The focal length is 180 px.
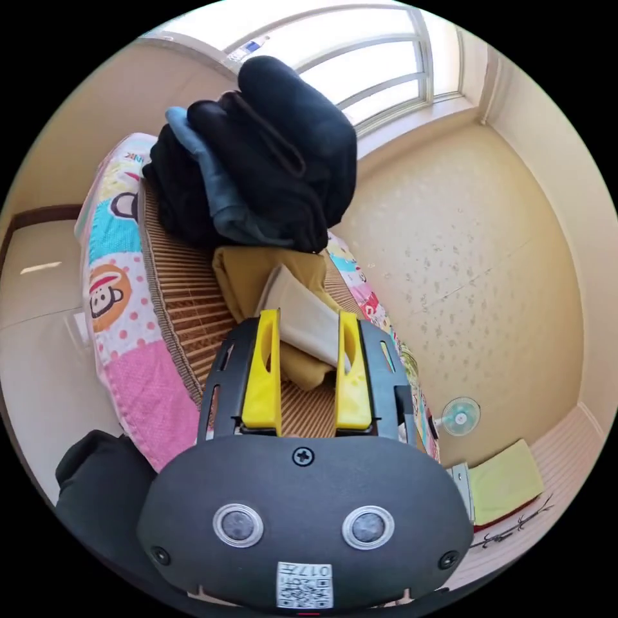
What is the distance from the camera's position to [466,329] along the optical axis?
1.66 meters

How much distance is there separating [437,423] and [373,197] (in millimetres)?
2863

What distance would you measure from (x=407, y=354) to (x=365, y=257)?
1.22 metres

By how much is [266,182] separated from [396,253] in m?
2.02

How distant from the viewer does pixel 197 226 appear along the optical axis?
0.877 feet

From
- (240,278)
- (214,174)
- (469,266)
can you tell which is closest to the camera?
(214,174)

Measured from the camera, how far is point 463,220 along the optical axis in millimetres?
1421

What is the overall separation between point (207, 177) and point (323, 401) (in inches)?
21.23

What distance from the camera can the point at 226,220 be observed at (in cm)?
22.2

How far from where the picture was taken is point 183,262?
28.3 centimetres

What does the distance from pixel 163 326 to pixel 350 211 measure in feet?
7.33

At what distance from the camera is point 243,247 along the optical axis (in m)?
0.35

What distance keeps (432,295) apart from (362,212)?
1274 millimetres

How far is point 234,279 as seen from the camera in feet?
1.09

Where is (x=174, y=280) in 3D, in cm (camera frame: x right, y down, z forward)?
(-23.6, -5.9, 25.3)

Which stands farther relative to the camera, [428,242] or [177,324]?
[428,242]

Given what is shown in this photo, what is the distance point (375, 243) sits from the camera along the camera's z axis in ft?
6.42

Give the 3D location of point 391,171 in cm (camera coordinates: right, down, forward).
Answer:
(92.8, -171.2, 163.0)

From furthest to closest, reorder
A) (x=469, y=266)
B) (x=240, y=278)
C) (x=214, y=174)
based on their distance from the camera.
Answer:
(x=469, y=266), (x=240, y=278), (x=214, y=174)

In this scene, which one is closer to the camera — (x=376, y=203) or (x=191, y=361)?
(x=191, y=361)

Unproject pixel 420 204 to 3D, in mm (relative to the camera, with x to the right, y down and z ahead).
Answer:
(1208, -1256, 1607)

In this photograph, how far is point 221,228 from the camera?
0.783 ft

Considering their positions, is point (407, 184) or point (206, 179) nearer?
point (206, 179)
